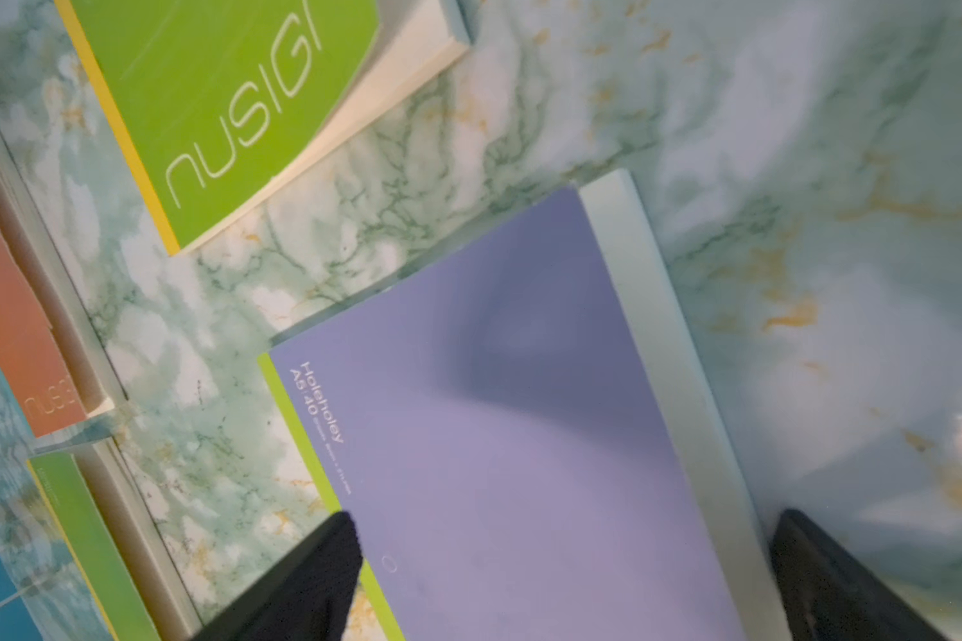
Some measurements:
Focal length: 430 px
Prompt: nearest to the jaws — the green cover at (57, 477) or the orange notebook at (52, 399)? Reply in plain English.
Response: The orange notebook, it's closer.

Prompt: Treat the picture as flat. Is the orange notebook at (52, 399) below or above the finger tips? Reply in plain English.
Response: In the picture, the orange notebook at (52, 399) is above the finger tips.

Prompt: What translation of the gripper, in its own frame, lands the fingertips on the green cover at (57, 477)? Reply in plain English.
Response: In the end effector's own frame, reaching the green cover at (57, 477) takes a move of 0.300 m left, 0.123 m down and 0.124 m forward.

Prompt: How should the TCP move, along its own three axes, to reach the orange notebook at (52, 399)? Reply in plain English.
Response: The gripper should go 0.264 m left, 0.062 m down and 0.117 m forward.

